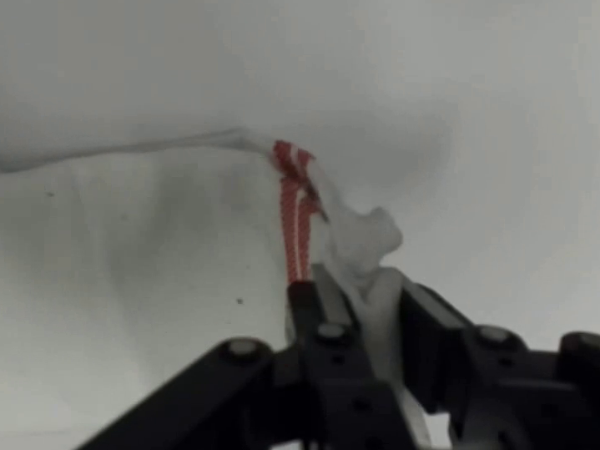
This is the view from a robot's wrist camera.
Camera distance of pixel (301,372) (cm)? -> 12.0 cm
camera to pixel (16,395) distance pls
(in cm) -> 27.8 cm
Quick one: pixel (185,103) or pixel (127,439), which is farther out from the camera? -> pixel (185,103)
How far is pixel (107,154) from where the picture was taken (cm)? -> 22.7 cm
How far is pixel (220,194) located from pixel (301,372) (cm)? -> 12.2 cm
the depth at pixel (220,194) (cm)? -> 23.1 cm
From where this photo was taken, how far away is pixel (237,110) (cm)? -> 22.6 cm
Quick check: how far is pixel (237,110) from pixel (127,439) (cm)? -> 15.3 cm
